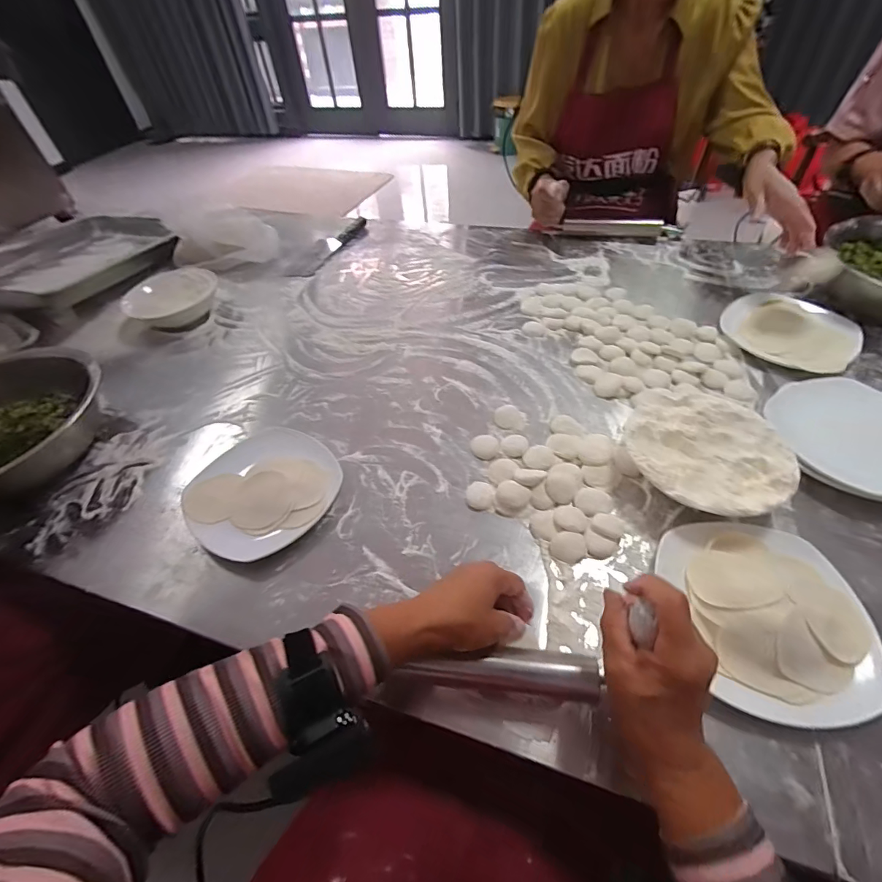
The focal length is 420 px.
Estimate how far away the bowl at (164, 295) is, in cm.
84.3
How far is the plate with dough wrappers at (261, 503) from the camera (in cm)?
54.4
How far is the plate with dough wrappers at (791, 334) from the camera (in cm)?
66.6
